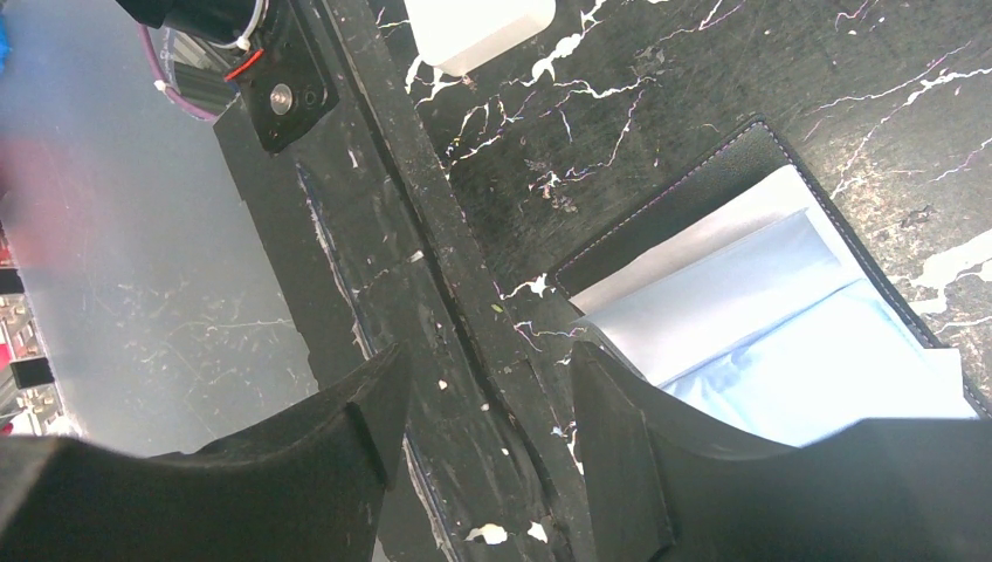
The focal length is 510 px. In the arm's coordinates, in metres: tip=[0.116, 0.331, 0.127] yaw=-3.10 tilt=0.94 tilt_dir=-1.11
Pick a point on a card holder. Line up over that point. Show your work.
Card holder: at (752, 152)
Spot straight below the gripper: (601, 315)
Error right in the picture ≈ 0.067 m
Error up in the picture ≈ 0.064 m
Picture right, in the arm's axes = (cos(yaw), sin(yaw)) = (cos(-3.10), sin(-3.10)) = (-0.999, -0.042)
Picture up, in the arm's axes = (-sin(yaw), cos(yaw)) = (0.042, -0.999)
Move = error right · picture right + error up · picture up = 0.067 · (-0.999, -0.042) + 0.064 · (0.042, -0.999) = (-0.064, -0.067) m
New position = tip + move = (0.116, 0.331) + (-0.064, -0.067) = (0.052, 0.264) m
Length of the move = √((-0.064)² + (-0.067)²) = 0.093 m
Already lined up (within 0.02 m)? 0.093 ≥ 0.02, so no
